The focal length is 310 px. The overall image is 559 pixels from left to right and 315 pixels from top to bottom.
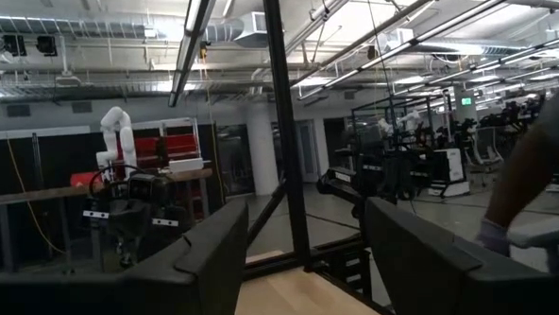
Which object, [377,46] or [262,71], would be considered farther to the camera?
[262,71]

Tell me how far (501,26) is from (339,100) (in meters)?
2.653

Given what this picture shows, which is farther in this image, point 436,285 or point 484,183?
point 484,183

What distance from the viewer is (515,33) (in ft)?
15.565

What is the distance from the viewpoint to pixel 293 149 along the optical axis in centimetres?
76.0

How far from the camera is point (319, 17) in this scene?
3.328 m

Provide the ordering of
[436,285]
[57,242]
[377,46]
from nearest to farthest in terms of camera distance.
[436,285] < [57,242] < [377,46]

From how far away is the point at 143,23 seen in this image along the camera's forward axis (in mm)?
3311

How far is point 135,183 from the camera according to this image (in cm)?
58.5

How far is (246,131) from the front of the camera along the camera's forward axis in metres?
5.107

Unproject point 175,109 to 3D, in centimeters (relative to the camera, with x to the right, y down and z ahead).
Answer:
(-167.3, -77.3, 491.9)

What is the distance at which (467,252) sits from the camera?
6.7 cm

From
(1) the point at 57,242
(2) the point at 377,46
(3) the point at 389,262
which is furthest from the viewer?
(2) the point at 377,46

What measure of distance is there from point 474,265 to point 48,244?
13.699ft

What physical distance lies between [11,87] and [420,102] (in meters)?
5.863

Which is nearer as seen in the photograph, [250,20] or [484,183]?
[250,20]

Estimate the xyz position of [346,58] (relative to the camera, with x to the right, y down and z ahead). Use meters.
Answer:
(1.025, -1.525, 4.679)

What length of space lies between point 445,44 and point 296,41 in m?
2.398

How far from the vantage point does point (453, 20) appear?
12.367 ft

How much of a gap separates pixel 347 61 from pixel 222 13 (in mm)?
2141

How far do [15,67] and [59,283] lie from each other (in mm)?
5037

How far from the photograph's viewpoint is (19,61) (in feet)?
11.929

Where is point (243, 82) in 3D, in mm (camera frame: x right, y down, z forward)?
(-587, -1207, 4955)
